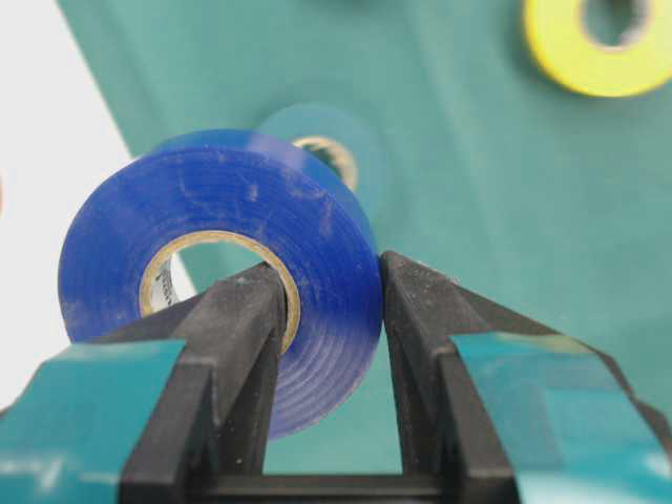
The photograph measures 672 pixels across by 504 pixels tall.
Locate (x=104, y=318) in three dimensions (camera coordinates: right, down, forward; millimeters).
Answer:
(-47, 15, 142)

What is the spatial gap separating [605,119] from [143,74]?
0.232 meters

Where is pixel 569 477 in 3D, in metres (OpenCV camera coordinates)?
(0.023, 0.022, 0.063)

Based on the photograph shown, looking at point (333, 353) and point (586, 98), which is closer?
point (333, 353)

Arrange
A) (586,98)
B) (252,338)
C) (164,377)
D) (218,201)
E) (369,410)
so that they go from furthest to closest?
(369,410)
(586,98)
(218,201)
(252,338)
(164,377)

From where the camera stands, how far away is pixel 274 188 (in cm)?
13.0

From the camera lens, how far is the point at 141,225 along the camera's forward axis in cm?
13.4

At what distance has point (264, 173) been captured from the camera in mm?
129

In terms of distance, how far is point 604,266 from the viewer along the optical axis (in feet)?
1.115

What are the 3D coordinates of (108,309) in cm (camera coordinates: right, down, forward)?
(-4.6, 1.3, 14.1)

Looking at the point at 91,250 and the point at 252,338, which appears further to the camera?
the point at 91,250

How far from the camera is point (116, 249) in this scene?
0.447ft

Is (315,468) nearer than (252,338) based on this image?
No

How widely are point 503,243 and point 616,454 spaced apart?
11.28 inches

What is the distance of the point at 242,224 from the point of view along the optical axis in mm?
133

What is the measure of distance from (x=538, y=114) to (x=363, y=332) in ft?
0.739

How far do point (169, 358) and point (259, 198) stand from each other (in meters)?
0.054

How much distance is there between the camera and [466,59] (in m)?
0.326

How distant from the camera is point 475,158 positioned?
335mm

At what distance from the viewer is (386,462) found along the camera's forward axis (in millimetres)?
375

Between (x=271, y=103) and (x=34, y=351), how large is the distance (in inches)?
7.75

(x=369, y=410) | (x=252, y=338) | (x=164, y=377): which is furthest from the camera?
(x=369, y=410)
